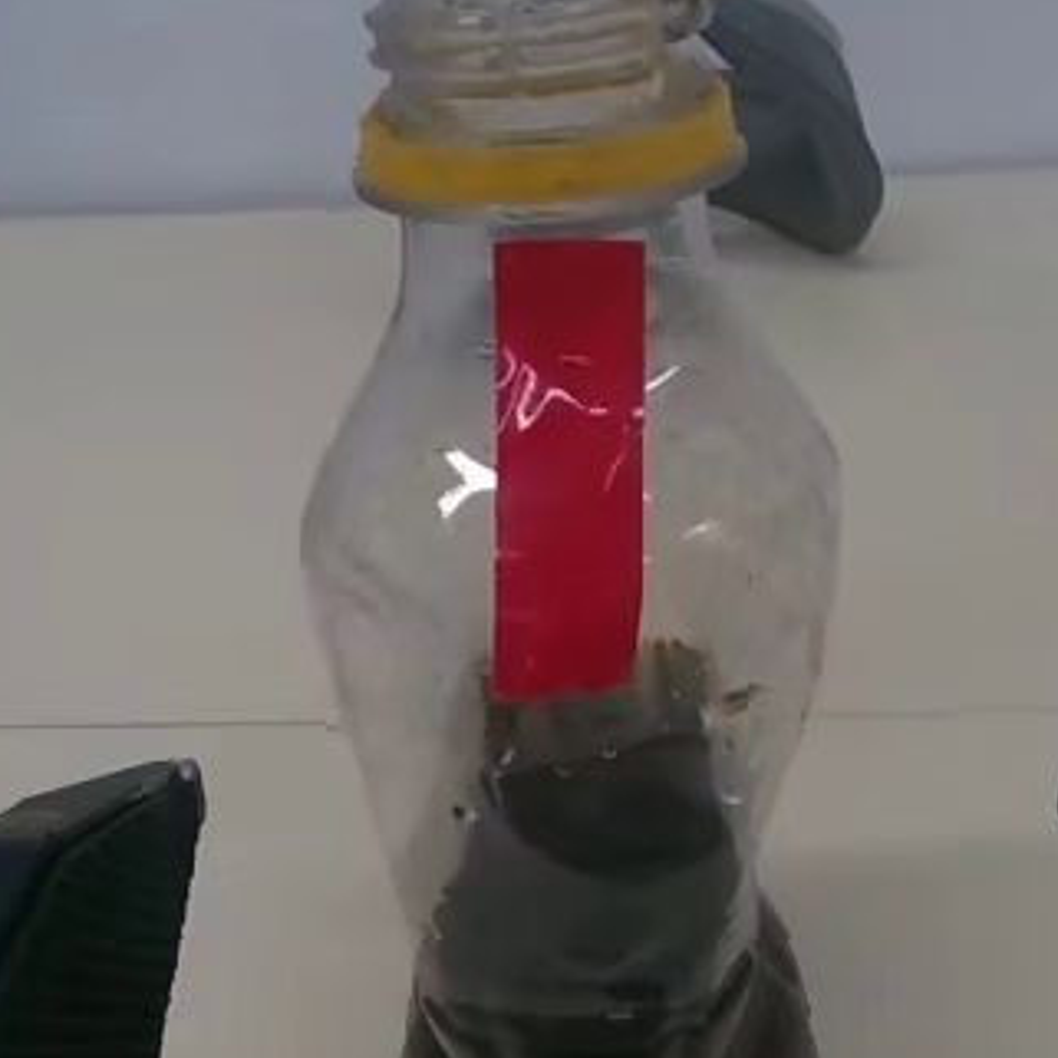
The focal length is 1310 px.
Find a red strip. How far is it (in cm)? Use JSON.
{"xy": [571, 298], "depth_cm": 10.6}
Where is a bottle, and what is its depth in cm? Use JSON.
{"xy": [571, 525], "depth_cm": 11.0}
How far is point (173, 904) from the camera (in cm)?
9.4
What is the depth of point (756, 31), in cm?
43.7
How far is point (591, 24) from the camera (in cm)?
9.9
